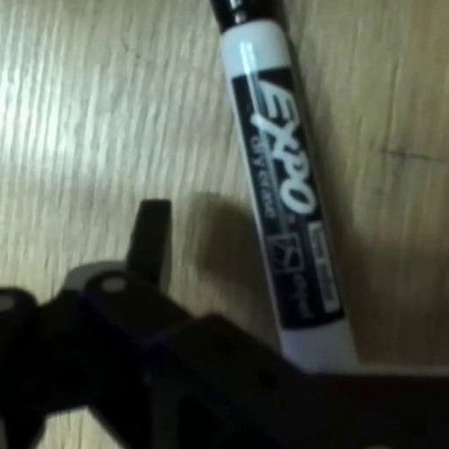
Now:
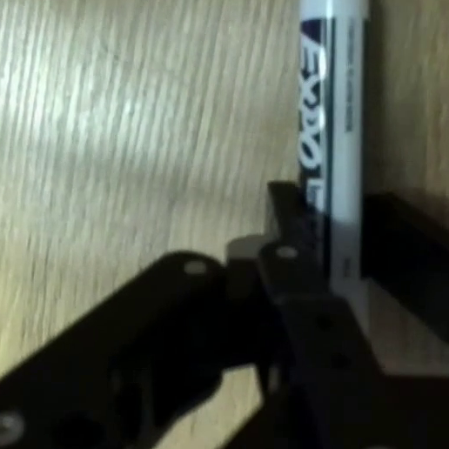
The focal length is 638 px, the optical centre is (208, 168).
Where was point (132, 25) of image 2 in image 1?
[155, 22]
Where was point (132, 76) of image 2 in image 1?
[156, 75]
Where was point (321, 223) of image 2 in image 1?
moved
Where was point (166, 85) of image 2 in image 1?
[194, 84]
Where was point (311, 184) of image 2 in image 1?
moved
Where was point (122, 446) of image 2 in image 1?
on the gripper
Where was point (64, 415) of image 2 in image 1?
on the gripper
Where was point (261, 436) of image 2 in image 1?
on the gripper
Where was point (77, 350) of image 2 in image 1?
on the gripper
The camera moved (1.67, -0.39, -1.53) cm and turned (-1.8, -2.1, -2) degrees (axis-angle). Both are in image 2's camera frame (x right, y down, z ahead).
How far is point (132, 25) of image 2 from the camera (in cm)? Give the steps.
Match in image 1: (155, 22)
Lens distortion: small
Without the rotation = (155, 22) rotated by (1.8, 2.1, 2) degrees = (184, 0)
Shift in x = 184 - 132 = 52 px
Pixels from centre = 184 - 208 = -24 px
Depth = (focal length * move right - pixels from centre * move ahead) / shift = (638 * 1.67 - (-24) * (-1.53)) / 52 = (1065.46 - 36.72) / 52 = 1028.74 / 52 = 19.8 cm
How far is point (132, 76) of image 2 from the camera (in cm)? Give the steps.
Match in image 1: (156, 75)
Lens distortion: small
Without the rotation = (156, 75) rotated by (1.8, 2.1, 2) degrees = (183, 53)
Shift in x = 183 - 132 = 51 px
Pixels from centre = 183 - 208 = -25 px
Depth = (focal length * move right - pixels from centre * move ahead) / shift = (638 * 1.67 - (-25) * (-1.53)) / 51 = (1065.46 - 38.25) / 51 = 1027.21 / 51 = 20.1 cm
